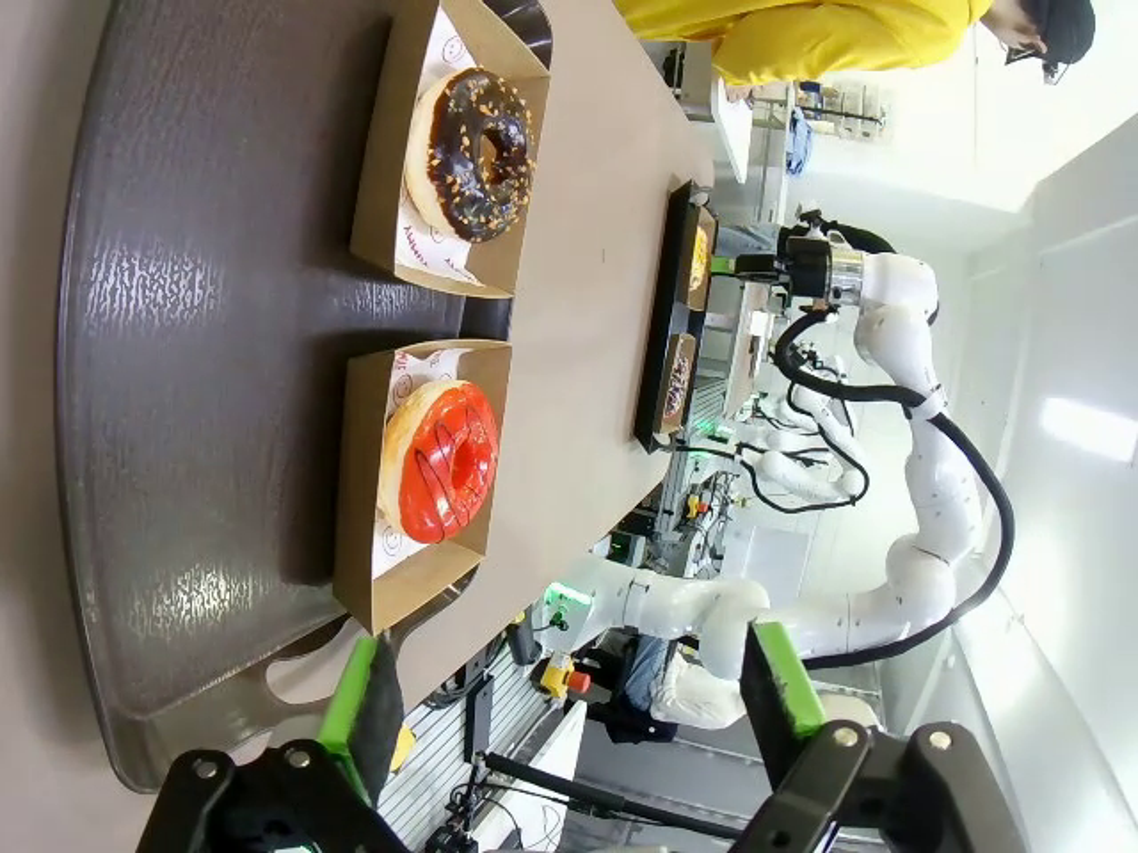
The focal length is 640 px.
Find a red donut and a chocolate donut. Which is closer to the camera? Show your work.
Red donut: at (440, 439), depth ≈ 32.7 cm
Chocolate donut: at (468, 167), depth ≈ 29.1 cm
Depths: 29.1 < 32.7
Answer: chocolate donut
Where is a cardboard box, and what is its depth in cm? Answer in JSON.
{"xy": [368, 386], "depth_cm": 27.7}
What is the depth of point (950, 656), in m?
3.388
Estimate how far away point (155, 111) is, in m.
0.165
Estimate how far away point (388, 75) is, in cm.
25.3
